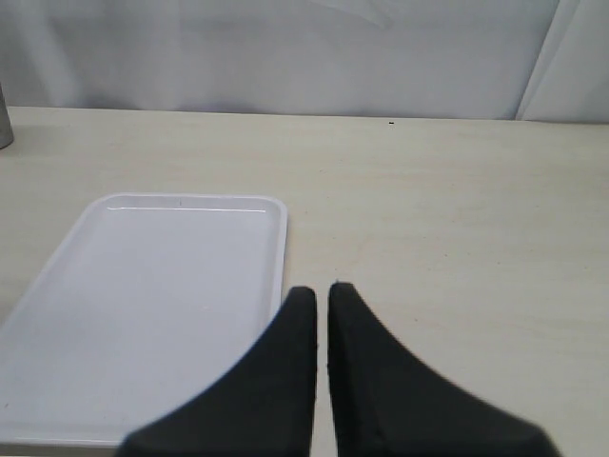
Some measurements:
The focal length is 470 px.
**From this vantage point, how far off is pixel (x=251, y=122)? Answer in cm.**
That's 70.1 centimeters.

**How far is pixel (x=568, y=84) from me, looking through this camera? Answer in cm.**
Close to 67.0 centimeters.

**Which would the camera see as farther away: pixel (x=221, y=85) or pixel (x=490, y=303)?**
Pixel (x=221, y=85).

